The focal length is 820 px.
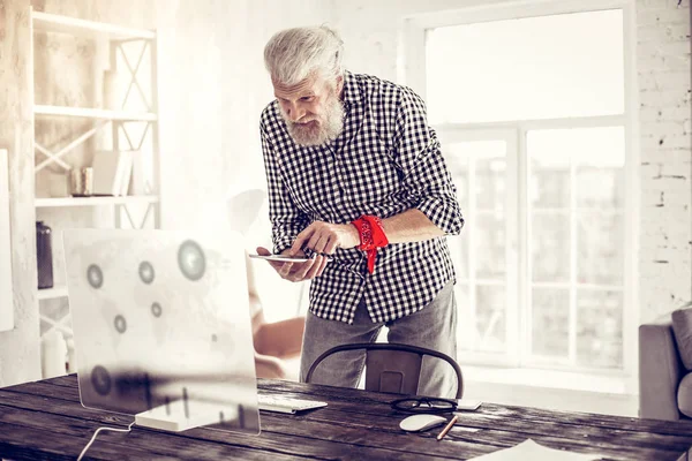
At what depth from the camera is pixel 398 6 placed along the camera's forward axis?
5234 mm

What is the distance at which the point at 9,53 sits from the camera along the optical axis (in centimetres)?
318

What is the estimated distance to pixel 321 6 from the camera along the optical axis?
542cm

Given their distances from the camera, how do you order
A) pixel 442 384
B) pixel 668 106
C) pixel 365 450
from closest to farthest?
pixel 365 450 < pixel 442 384 < pixel 668 106

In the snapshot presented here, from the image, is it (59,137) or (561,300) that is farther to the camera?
(561,300)

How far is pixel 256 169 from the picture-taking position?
4902 mm

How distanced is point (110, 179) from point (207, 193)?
34.8 inches

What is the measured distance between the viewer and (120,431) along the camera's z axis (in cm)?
160

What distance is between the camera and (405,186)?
2.31 m

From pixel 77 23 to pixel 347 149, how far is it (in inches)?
70.2

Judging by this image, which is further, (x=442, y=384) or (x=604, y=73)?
(x=604, y=73)

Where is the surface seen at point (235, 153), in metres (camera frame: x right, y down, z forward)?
(-0.64, -0.44, 4.71)

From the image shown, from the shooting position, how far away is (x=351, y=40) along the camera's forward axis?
5.43 m

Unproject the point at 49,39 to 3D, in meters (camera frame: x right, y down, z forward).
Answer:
(-1.33, -0.86, 3.66)

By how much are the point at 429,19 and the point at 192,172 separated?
75.7 inches

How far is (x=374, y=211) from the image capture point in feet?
7.56

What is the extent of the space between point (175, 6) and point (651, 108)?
8.62ft

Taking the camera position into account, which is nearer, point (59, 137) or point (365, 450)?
point (365, 450)

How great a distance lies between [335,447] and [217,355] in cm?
27

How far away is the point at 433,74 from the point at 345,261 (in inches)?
132

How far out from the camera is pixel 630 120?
4.69 metres

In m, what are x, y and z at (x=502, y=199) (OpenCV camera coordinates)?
(0.99, -0.19, 5.19)

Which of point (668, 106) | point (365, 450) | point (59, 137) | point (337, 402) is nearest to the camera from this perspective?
point (365, 450)
